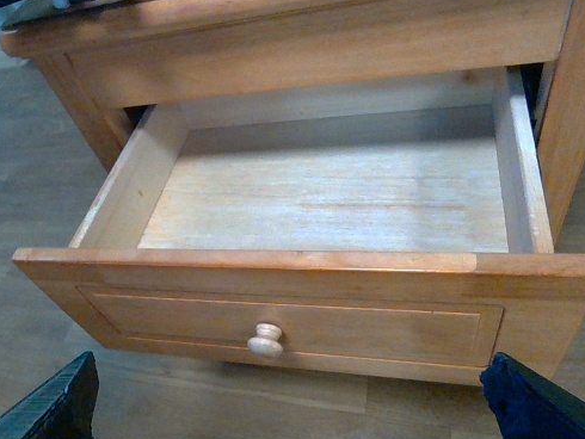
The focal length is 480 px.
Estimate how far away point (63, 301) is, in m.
0.390
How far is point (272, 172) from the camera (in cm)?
49.1
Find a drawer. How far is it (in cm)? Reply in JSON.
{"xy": [367, 220], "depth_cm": 41.8}
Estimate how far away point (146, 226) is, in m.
0.489
